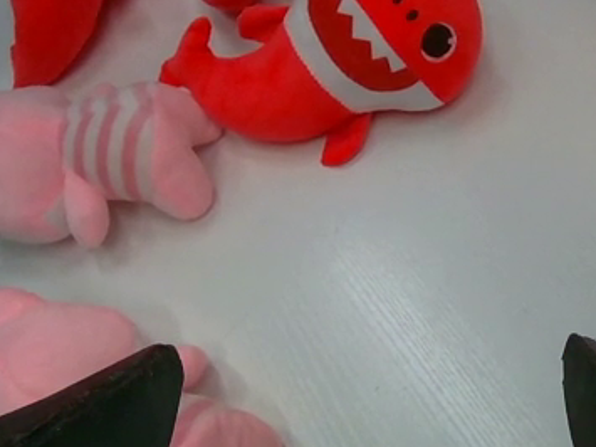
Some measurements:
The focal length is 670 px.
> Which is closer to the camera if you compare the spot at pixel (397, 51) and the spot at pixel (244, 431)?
spot at pixel (244, 431)
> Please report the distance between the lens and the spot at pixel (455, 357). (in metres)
0.359
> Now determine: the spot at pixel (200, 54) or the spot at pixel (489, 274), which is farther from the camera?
spot at pixel (200, 54)
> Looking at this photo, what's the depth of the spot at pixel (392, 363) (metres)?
0.370
